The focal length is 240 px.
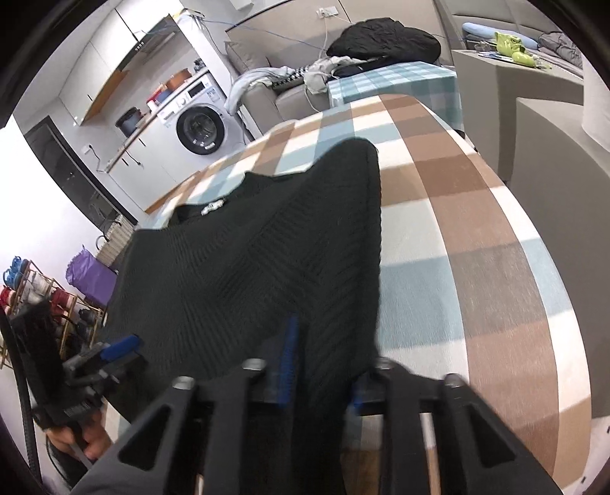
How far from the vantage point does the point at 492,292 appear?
131 mm

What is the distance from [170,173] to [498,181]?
291.1 centimetres

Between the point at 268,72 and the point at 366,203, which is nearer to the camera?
the point at 366,203

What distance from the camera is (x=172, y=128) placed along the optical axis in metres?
1.75

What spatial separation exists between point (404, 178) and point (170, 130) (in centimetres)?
254.0

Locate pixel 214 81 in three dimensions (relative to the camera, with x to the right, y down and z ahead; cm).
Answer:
(-86.4, -160.2, 144.0)

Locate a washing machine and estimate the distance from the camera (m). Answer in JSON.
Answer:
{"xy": [199, 127], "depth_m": 1.761}

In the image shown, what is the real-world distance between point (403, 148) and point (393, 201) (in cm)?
10.8

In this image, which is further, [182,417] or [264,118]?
[264,118]

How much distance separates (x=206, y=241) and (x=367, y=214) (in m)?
0.22

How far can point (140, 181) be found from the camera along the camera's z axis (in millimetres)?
2257

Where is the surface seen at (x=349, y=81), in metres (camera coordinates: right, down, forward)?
(0.210, -1.075, 1.055)

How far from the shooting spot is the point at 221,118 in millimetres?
1650

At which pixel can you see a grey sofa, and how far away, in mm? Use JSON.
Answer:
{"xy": [262, 103], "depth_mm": 1431}

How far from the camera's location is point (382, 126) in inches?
12.73

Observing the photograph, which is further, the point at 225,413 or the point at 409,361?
the point at 409,361

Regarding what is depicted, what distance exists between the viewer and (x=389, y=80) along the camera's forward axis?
0.84 metres

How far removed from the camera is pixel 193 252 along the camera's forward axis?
0.28 metres

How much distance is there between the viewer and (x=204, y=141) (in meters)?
1.86
